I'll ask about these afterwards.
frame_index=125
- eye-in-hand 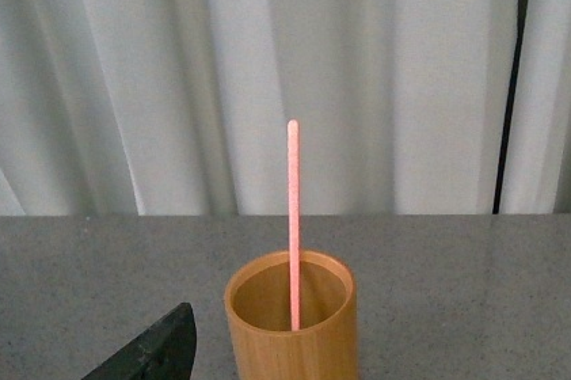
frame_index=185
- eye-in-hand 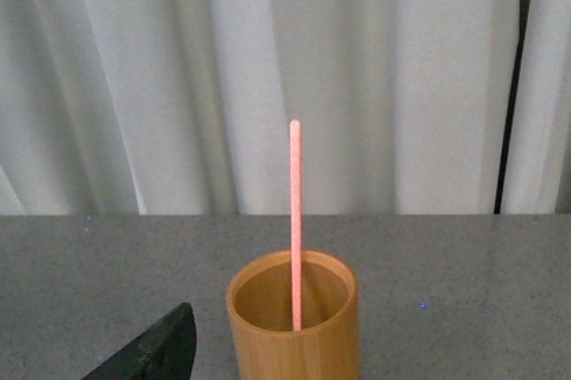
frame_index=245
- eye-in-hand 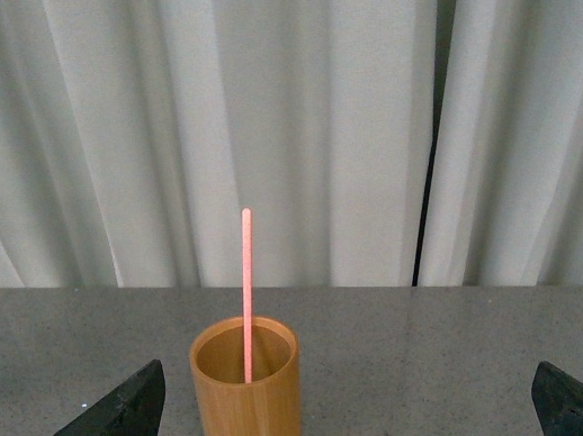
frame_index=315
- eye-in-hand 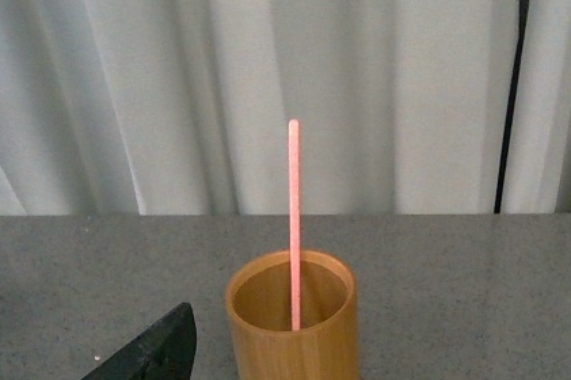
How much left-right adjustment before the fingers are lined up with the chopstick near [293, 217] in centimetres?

left: 5.5 cm

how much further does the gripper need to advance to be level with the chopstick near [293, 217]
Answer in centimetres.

22.7 cm

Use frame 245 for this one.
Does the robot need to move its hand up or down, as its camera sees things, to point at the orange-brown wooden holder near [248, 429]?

down

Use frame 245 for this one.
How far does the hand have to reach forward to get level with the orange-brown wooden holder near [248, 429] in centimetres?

14.6 cm

